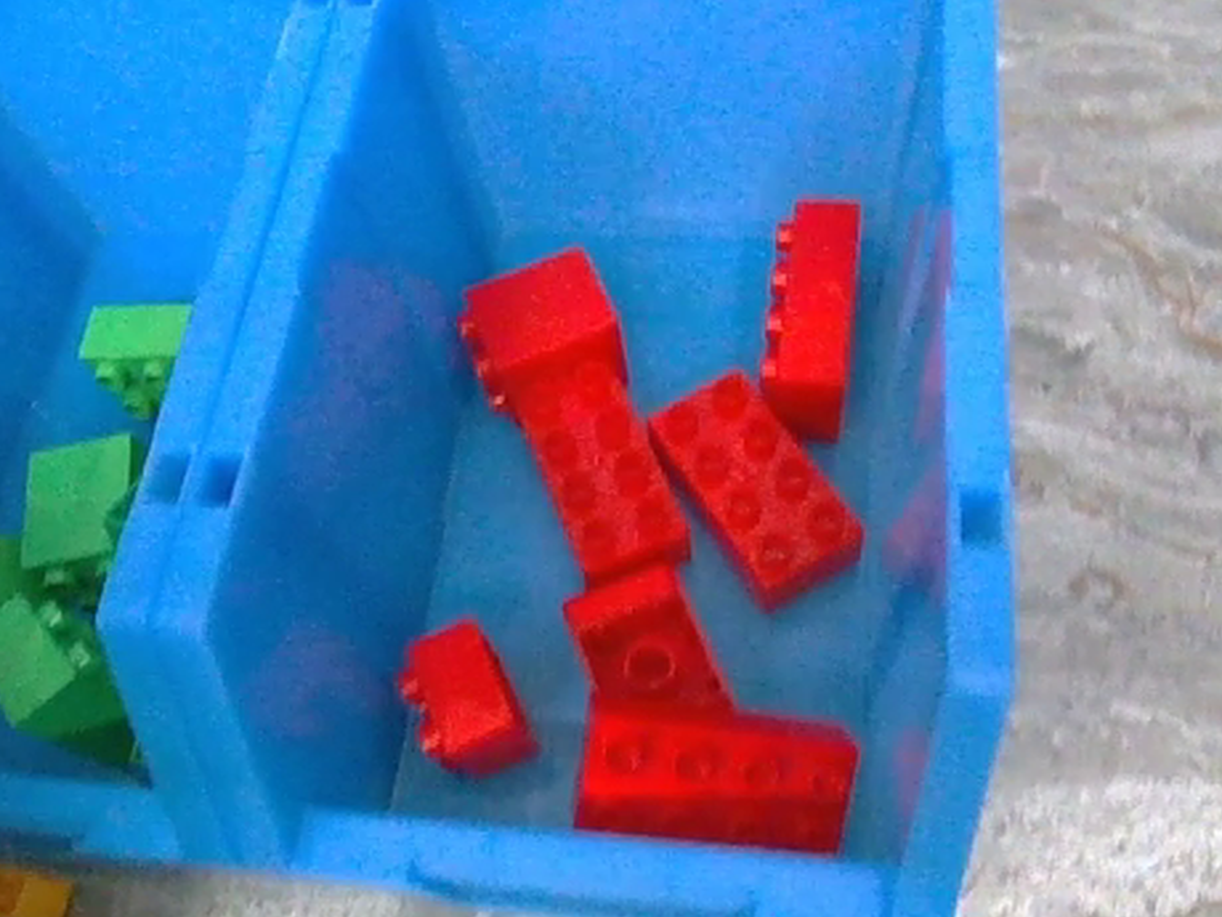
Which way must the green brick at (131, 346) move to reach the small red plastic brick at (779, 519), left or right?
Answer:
right
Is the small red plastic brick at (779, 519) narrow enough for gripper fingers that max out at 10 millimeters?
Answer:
no
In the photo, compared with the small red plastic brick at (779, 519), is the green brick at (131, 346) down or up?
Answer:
up
